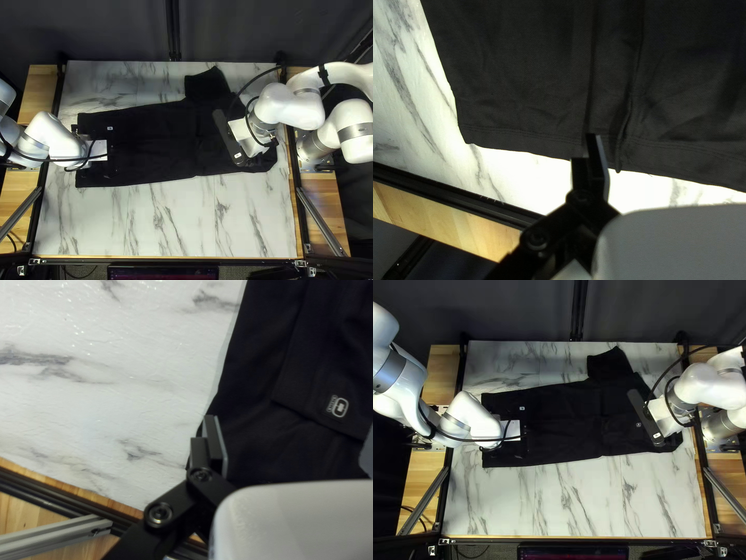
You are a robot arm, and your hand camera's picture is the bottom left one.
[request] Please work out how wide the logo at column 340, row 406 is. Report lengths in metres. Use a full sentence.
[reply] The physical width of the logo at column 340, row 406 comes out to 0.016 m.
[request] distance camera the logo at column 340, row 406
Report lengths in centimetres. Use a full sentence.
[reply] The distance between the lens and the logo at column 340, row 406 is 23.2 cm.
